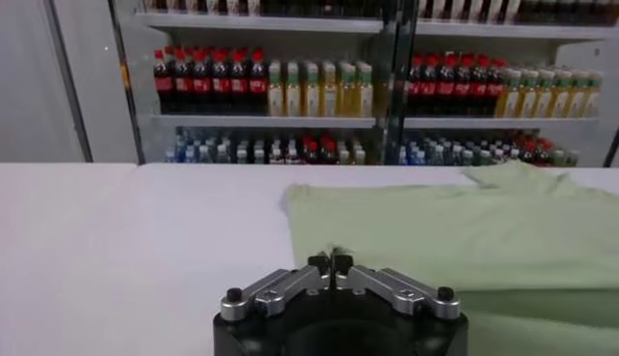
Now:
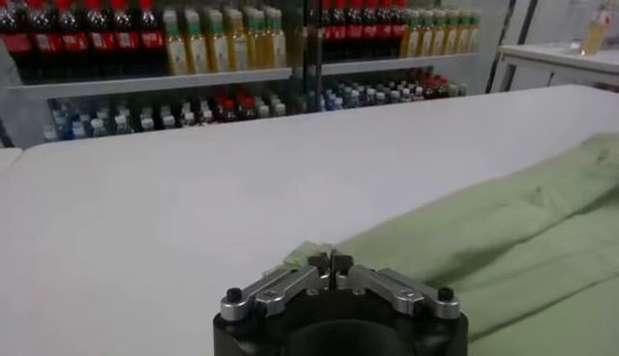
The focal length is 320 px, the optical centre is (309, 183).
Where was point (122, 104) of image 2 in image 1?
[226, 136]
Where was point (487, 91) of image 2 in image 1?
[607, 164]
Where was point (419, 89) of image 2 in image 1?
[515, 151]
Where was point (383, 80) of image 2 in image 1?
[474, 138]
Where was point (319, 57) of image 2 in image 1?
[403, 110]
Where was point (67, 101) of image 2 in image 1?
[188, 128]
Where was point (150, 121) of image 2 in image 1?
[244, 152]
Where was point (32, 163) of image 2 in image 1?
[137, 176]
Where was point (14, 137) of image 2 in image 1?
[146, 153]
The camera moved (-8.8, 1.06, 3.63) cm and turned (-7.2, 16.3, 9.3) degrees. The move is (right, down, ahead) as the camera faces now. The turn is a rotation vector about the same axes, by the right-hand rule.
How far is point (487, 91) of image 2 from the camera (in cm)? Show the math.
In image 1: (607, 164)
Lens distortion: small
With the camera's turn undone = (607, 164) rotated by (7.2, -16.3, -9.3) degrees = (466, 96)
Parallax in x = 466 − 487 = -21 px
Pixels from centre = 466 − 309 = 157 px
Depth = (focal length × move right − pixels from centre × move ahead) / parallax = (320 × (-8.8) − 157 × 3.63) / (-21) = (-2816 − 569.91) / (-21) = -3385.91 / (-21) = 161.2 cm
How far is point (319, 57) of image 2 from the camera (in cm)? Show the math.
In image 1: (403, 110)
Lens distortion: small
With the camera's turn undone = (403, 110) rotated by (7.2, -16.3, -9.3) degrees = (295, 63)
Parallax in x = 295 − 319 = -24 px
Pixels from centre = 295 − 309 = -14 px
Depth = (focal length × move right − pixels from centre × move ahead) / parallax = (320 × (-8.8) − (-14) × 3.63) / (-24) = (-2816 − (-50.82)) / (-24) = -2765.18 / (-24) = 115.2 cm
